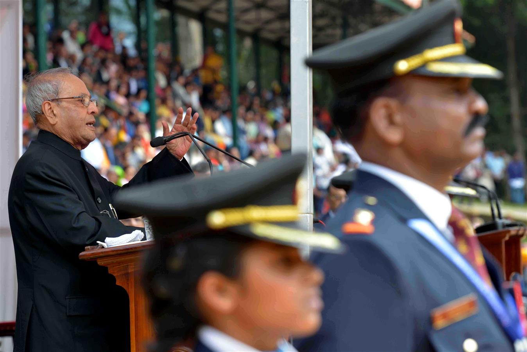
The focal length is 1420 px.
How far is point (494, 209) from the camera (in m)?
6.07
